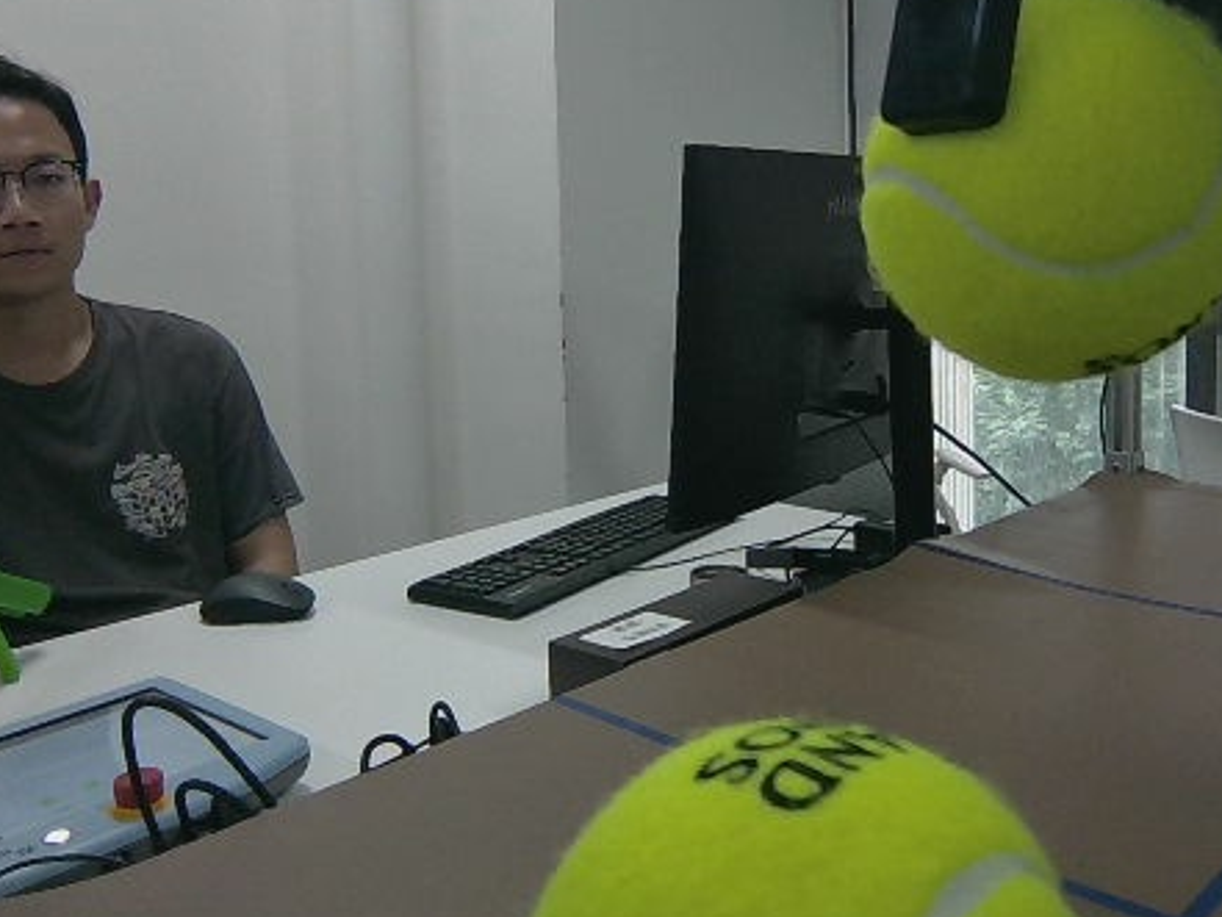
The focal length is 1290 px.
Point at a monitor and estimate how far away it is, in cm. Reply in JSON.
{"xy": [799, 367], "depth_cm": 118.4}
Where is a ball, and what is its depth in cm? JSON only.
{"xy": [1059, 242], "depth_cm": 19.7}
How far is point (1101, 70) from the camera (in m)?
0.200
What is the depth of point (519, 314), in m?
2.493
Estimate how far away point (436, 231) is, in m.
2.615
